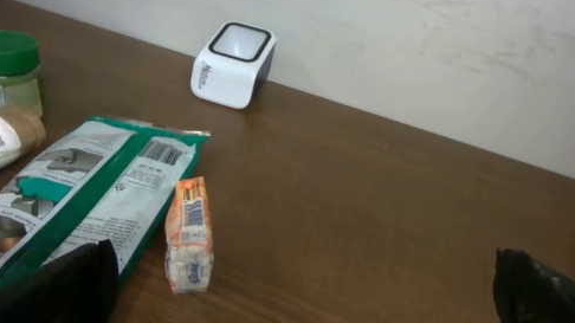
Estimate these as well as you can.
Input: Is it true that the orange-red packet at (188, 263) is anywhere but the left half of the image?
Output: No
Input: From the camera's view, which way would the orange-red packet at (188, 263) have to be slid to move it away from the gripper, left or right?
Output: Left
